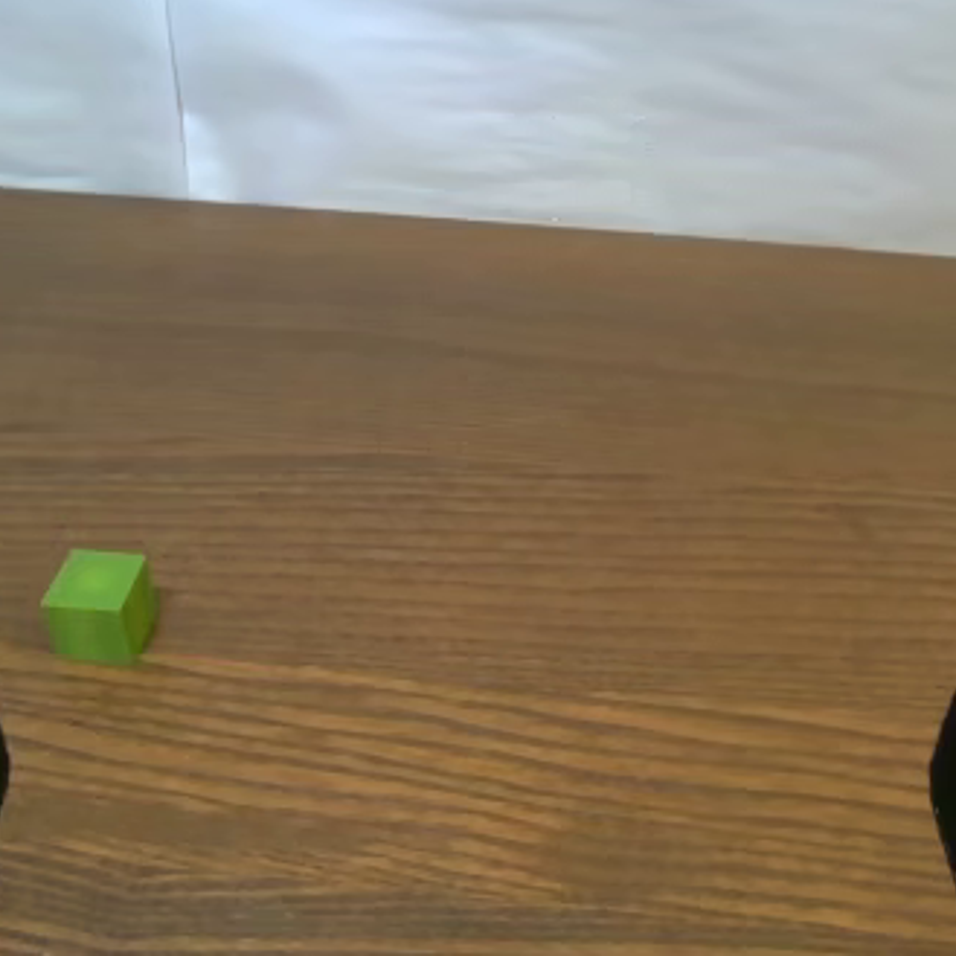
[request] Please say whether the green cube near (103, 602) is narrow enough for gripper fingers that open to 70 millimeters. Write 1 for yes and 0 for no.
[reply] 1
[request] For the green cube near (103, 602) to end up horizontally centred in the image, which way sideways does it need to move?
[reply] right
